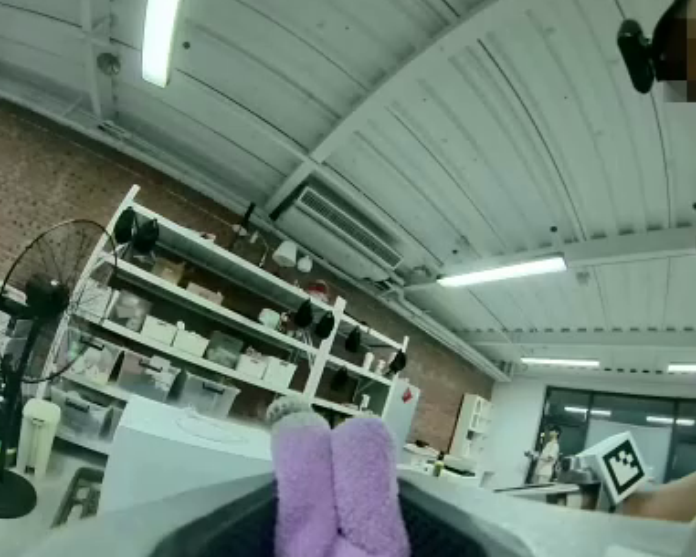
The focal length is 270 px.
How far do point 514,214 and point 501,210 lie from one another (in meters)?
0.12

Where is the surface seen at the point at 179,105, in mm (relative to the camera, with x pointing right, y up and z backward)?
(-1446, 1618, -2116)

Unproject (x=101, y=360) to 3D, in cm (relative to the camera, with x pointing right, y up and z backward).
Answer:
(-167.1, -47.8, -141.4)

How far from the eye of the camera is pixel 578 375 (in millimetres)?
4442

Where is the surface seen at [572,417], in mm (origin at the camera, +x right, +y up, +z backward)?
(4401, -2439, -4044)

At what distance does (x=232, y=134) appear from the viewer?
92.68 inches

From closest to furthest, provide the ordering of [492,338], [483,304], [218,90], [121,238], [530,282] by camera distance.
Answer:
[121,238] → [218,90] → [530,282] → [483,304] → [492,338]

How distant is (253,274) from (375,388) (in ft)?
6.14

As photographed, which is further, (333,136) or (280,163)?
(280,163)

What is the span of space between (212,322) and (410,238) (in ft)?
6.88

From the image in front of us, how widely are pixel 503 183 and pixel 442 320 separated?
3.08 m

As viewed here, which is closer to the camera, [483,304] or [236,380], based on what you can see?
[236,380]

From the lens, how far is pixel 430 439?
160.37 inches

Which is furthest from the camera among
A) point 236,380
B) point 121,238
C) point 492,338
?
point 492,338

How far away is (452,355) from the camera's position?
15.525ft

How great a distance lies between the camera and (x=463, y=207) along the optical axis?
7.777ft

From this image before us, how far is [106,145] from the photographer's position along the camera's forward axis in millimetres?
2177

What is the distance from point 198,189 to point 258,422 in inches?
96.96

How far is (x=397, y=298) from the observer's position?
366.5 cm

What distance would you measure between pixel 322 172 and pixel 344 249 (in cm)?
94.0

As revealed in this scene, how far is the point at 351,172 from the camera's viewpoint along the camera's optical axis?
2.45 meters

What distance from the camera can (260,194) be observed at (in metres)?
3.03

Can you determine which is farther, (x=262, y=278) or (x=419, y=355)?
(x=419, y=355)
